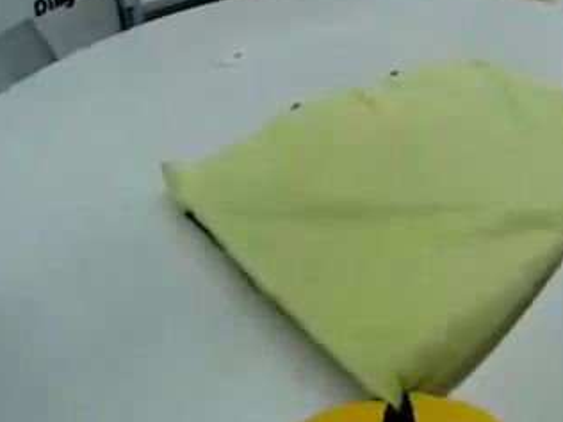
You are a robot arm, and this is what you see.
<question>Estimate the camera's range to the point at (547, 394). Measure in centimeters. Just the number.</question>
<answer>10.8</answer>
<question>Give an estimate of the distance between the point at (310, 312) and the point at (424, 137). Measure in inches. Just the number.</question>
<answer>6.1</answer>
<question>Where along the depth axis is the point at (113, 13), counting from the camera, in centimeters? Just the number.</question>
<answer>209.3</answer>
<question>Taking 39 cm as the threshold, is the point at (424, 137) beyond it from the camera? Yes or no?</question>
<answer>no</answer>
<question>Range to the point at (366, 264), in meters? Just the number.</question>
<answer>0.162</answer>
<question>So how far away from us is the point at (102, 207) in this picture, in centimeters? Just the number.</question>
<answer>25.1</answer>
